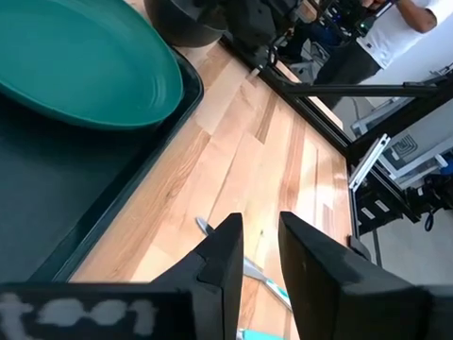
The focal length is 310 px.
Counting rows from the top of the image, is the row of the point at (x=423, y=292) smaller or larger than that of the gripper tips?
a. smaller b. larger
b

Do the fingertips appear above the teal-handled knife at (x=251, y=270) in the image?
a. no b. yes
b

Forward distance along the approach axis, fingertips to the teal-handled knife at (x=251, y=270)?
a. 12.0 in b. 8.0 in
b

